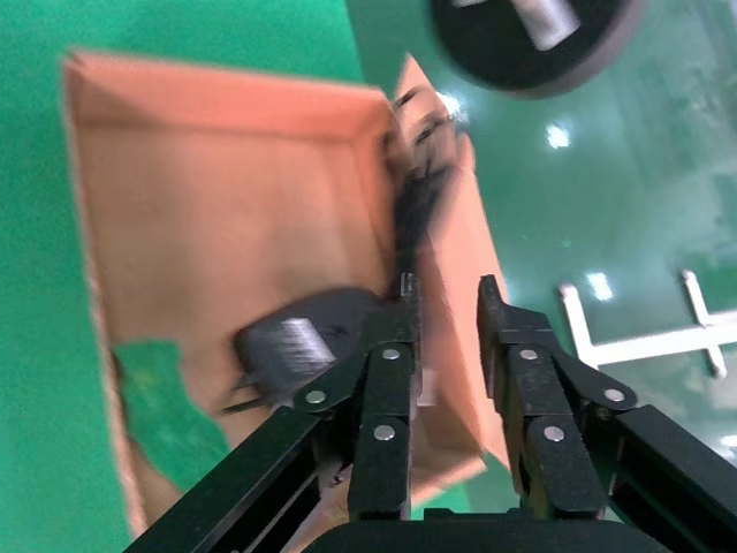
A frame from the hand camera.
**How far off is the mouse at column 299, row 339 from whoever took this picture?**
0.293 meters from the camera.

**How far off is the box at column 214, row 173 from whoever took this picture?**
0.312 meters from the camera.

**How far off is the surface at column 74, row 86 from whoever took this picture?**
0.270 meters from the camera.

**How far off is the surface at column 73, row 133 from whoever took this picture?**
0.279 meters from the camera.

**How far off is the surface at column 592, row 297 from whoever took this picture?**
1.464 meters from the camera.

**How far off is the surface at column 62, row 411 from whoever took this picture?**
0.241 meters from the camera.

